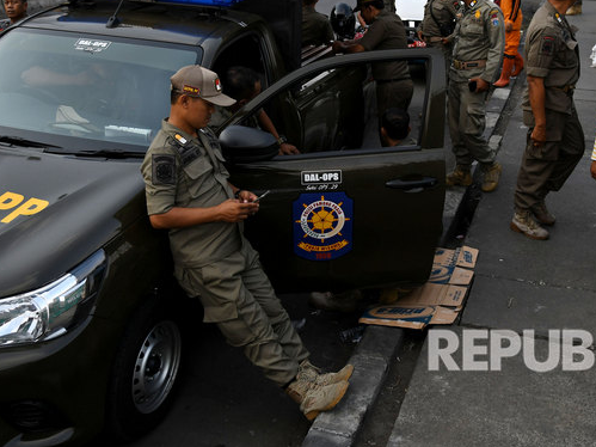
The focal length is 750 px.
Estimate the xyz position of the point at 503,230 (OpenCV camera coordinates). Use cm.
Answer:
(156, 5, 566)

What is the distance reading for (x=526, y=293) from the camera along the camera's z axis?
15.4ft

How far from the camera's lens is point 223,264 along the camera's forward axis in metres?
3.38

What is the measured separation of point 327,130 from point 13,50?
7.23ft

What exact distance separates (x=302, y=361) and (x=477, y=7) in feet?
11.7

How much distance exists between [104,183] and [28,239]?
0.48 meters

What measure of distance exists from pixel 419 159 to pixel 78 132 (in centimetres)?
175

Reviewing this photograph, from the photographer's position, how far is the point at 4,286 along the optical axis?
9.47ft

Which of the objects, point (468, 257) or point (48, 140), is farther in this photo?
point (468, 257)

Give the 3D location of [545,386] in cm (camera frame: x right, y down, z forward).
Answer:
(126, 83, 380)

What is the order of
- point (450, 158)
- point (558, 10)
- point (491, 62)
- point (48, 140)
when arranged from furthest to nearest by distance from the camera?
1. point (450, 158)
2. point (491, 62)
3. point (558, 10)
4. point (48, 140)

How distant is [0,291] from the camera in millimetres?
2873

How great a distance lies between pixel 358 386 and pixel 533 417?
2.80 feet

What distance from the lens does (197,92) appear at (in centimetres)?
320

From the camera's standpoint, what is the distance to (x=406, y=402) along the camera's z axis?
12.2 feet

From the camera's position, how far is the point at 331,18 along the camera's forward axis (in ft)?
23.3

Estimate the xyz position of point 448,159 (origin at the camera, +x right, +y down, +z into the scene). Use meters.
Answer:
(1.49, -0.63, 7.38)

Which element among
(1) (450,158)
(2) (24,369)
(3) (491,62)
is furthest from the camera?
(1) (450,158)

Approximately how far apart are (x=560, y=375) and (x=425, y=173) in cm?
127

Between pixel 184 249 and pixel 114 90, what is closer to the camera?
pixel 184 249

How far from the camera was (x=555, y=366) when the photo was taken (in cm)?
397

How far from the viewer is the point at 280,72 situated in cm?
483

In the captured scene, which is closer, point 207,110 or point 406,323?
point 207,110
